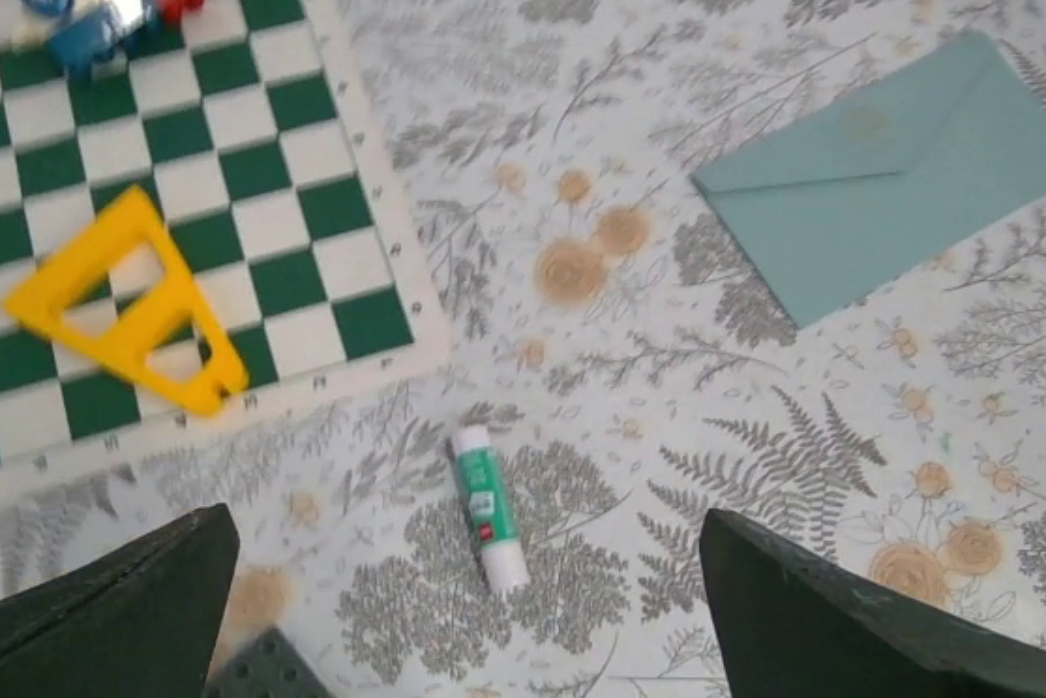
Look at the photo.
1. width of the envelope at [863, 188]? (in metres) Reply in plain English.
Something like 0.112 m.
2. farther from camera: the envelope at [863, 188] or the green-and-white glue stick at [493, 522]? Reply in plain English.
The envelope is further away.
3. How far apart, point to point, are the green-and-white glue stick at [493, 522] and the envelope at [863, 188]? (in metres) Reply in plain English.
It comes to 0.297 m.
